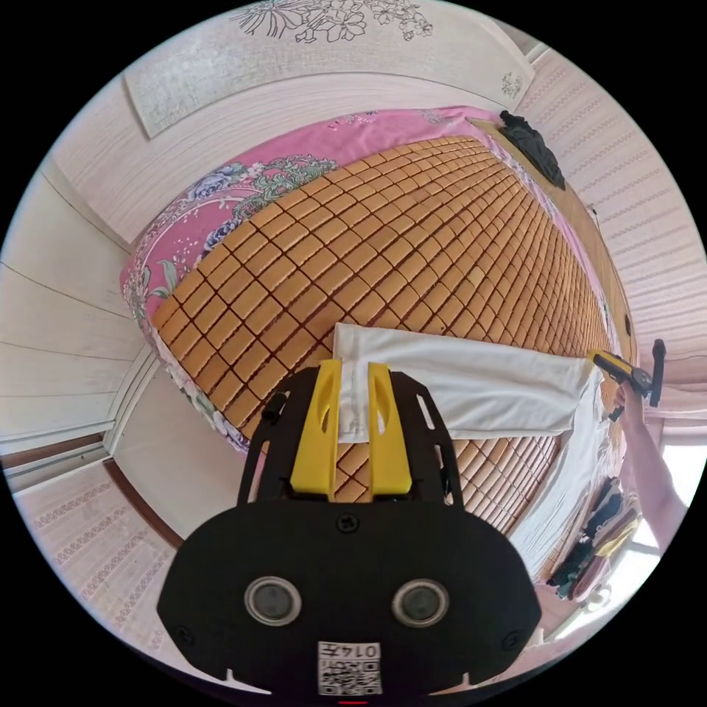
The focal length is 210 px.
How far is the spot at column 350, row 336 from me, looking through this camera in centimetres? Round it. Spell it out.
Twenty-six centimetres.
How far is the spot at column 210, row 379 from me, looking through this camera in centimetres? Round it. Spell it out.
Twenty-three centimetres.
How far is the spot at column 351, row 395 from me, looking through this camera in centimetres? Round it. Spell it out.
Twenty-six centimetres.
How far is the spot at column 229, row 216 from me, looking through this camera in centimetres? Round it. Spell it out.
Twenty-five centimetres.
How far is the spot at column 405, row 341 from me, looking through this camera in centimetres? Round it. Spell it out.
Twenty-eight centimetres.
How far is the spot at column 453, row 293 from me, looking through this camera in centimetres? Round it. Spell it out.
Thirty-one centimetres.
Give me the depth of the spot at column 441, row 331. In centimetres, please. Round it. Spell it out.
Thirty centimetres.
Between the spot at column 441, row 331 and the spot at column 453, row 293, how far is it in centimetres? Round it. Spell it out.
Seven centimetres.
